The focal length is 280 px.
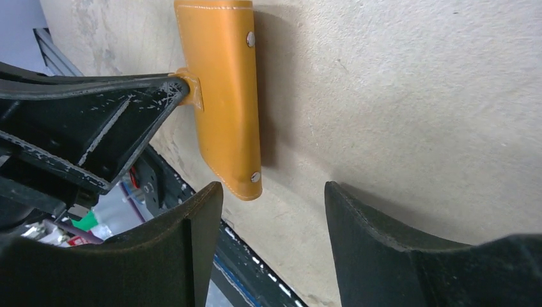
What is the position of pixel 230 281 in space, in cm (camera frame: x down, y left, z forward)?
(13.2, 4.9, 29.6)

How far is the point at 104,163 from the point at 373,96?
0.533 feet

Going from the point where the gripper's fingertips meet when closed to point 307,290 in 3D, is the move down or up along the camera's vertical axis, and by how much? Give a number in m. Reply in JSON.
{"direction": "down", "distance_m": 0.087}

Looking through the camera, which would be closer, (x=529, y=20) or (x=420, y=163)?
(x=529, y=20)

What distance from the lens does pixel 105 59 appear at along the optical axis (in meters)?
0.314

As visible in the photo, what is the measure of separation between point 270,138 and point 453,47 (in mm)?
107

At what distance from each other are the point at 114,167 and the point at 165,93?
0.058 metres

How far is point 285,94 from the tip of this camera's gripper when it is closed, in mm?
51

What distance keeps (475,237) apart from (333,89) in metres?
0.087

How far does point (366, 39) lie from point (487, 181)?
0.072 meters

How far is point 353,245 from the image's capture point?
95 mm

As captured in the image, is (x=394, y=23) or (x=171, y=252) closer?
(x=171, y=252)

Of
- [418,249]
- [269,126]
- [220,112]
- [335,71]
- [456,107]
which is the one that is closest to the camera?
[418,249]

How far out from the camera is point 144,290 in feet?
0.204

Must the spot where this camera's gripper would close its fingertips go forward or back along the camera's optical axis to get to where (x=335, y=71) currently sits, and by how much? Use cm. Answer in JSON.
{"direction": "back", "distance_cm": 2.2}

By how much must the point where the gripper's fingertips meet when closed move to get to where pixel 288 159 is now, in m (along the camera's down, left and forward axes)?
(-0.014, -0.009, 0.022)

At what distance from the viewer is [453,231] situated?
119 millimetres

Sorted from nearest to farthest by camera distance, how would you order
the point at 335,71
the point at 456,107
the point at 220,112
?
the point at 456,107
the point at 335,71
the point at 220,112

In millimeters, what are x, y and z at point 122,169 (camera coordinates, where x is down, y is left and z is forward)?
(7, 97, 173)

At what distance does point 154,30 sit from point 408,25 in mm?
194

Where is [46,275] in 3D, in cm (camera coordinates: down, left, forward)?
(1.7, 3.3, 3.9)

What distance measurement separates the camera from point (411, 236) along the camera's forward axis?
0.250ft

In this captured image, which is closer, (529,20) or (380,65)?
(529,20)

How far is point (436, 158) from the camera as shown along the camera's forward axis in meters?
0.112

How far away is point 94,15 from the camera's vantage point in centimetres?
28.7

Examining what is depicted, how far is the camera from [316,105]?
14.2cm

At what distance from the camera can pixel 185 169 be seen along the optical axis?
283 millimetres
